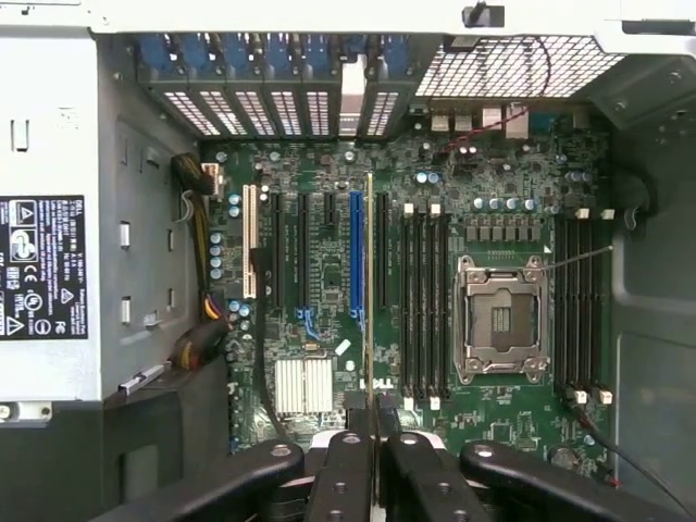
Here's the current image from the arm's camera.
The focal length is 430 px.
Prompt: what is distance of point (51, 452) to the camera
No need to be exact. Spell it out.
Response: Nineteen centimetres.

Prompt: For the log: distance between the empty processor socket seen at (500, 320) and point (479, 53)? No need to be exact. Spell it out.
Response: Twenty centimetres.

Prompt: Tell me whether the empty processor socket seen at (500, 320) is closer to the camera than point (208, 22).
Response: No.

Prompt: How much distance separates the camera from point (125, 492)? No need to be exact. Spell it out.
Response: Twenty-one centimetres.

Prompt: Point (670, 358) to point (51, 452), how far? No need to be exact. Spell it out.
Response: Thirty-seven centimetres.

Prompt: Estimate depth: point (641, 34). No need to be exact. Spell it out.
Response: Twenty-one centimetres.

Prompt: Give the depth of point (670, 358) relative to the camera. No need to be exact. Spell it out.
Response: Twenty-nine centimetres.

